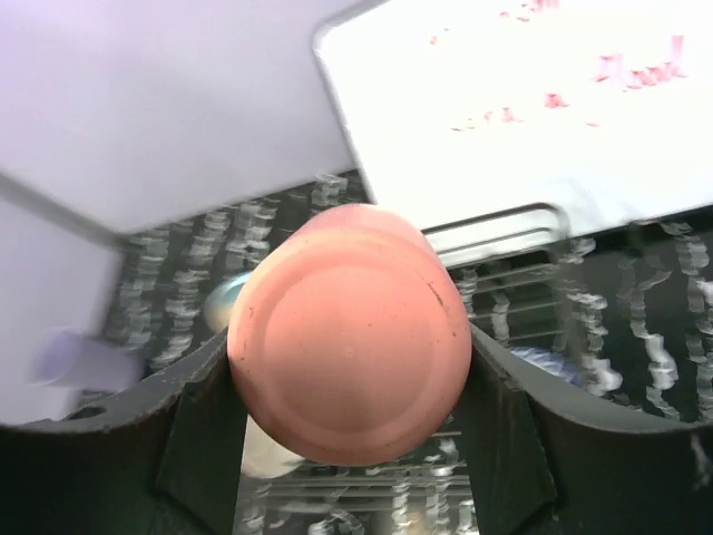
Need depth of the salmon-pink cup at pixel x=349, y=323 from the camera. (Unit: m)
roughly 0.104 metres
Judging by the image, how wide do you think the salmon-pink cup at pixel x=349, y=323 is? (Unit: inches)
roughly 2.4 inches
